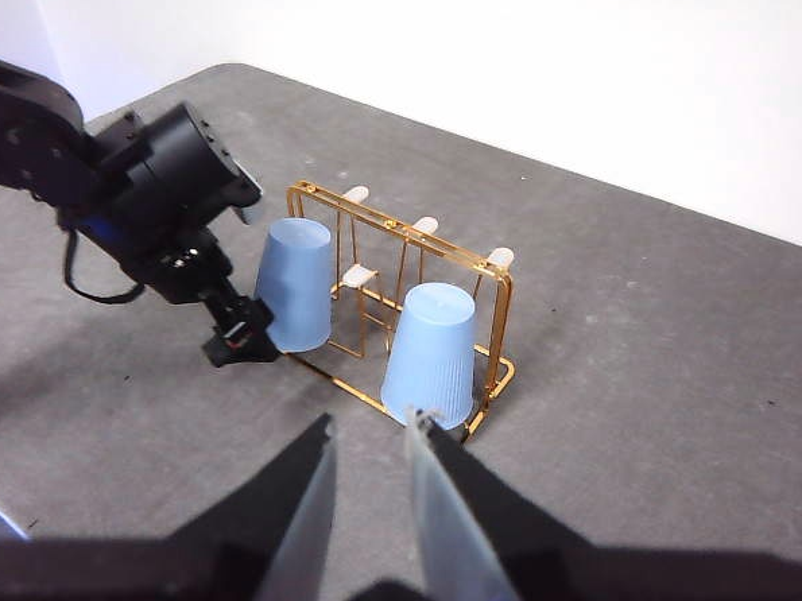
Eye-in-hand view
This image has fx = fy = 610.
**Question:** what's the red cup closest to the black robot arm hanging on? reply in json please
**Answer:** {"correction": "the cup closest to the arm is light blue, not red", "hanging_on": "gold wire rack"}

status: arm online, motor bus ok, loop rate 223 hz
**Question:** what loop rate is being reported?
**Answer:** 223 hz

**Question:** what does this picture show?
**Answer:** it shows a black robot arm beside a gold wire rack holding two upside-down blue cups on a dark grey surface.

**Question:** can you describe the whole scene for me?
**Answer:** a gold wire rack stands on a dark grey surface with two light blue cups hanging upside down on it. a black robot arm reaches in from the left next to one of the cups, and blurry gripper fingers show at the bottom. there's a plain white wall behind it all.

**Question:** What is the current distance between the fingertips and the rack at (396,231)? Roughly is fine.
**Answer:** 39 cm.

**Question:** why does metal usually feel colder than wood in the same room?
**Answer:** metal conducts heat away from your skin faster than wood does.

